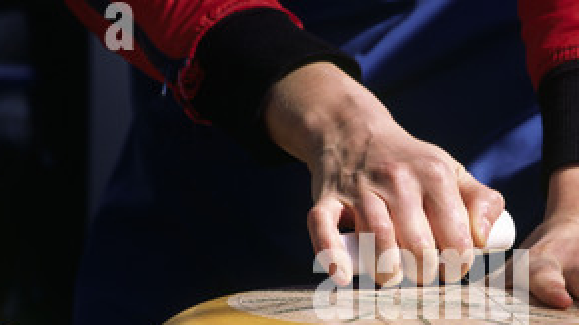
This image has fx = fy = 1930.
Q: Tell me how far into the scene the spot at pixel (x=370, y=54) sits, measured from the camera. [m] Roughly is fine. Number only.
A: 1.7
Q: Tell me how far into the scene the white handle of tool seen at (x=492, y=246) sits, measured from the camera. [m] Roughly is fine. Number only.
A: 1.3
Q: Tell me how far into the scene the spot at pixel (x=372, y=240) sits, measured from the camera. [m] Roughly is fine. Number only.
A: 1.3
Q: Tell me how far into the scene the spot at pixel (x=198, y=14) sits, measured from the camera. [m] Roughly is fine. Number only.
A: 1.5
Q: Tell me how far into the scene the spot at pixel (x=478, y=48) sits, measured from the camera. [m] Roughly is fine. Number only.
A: 1.8
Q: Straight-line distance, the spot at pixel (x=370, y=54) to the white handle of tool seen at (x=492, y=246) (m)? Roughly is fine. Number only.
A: 0.5
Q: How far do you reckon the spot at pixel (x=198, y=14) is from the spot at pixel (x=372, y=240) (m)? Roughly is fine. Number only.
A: 0.3
